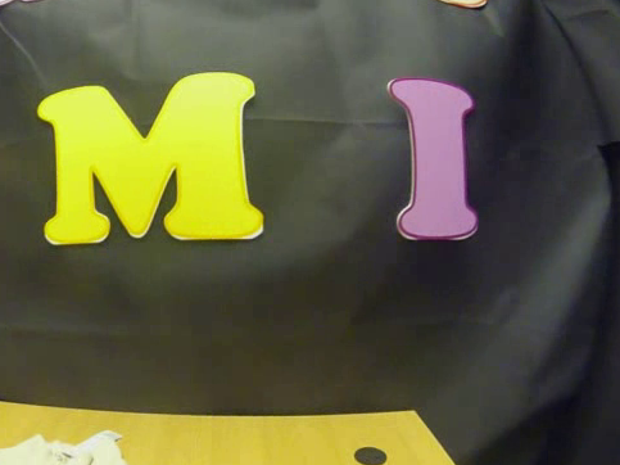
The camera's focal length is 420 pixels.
Estimate how far from the lens the spot at [35, 90] is. Answer in centimeters. Leave out the unit.
58.8
Let me check the distance from the spot at [236, 307] to the spot at [40, 82]. Answer in centimeters. Leave out the unit.
57.7
Which sits further from the lens, the spot at [60, 443] or the spot at [40, 82]?
spot at [40, 82]
More than 100 cm between the camera and the spot at [94, 89]?
no
What's the distance to the spot at [345, 319] from the camera position (centimeters)? Leave out the unit.
68.5
Next, the distance between the spot at [177, 204] and the spot at [60, 443]. Answer in centimeters. Leave out the unit.
47.9
What depth does the camera see the spot at [177, 204] at (centimeters)? Leave out the unit.
62.4
How far is the spot at [236, 307] from me, looking through this camera (centimeters)? Leave out the unit.
65.2
